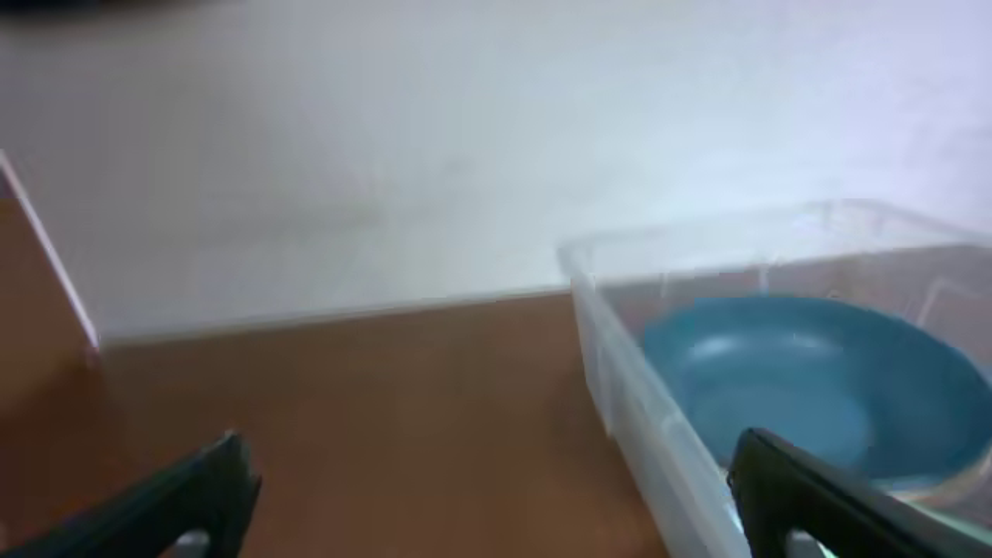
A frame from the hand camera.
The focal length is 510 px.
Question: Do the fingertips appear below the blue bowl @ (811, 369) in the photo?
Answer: Yes.

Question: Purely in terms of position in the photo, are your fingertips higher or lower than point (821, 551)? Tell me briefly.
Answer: In the photo, the fingertips appear higher than point (821, 551).

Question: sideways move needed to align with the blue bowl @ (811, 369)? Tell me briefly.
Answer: From here, 0.245 m to the right.

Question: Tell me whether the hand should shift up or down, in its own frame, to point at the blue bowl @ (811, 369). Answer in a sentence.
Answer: The gripper should go down.

